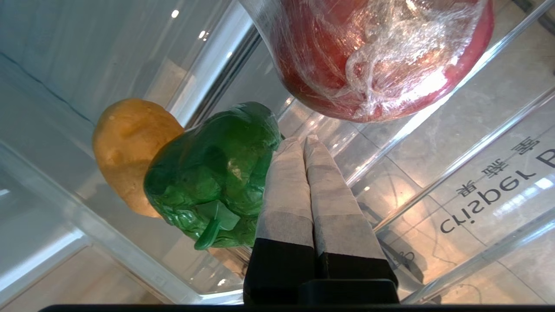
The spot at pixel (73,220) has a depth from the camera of 25.1 centimeters.
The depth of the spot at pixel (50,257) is 25.0 centimeters.
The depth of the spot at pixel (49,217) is 24.1 centimeters.
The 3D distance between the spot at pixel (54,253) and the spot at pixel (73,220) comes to 3.5 centimeters.
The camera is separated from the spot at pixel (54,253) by 25.3 centimeters.
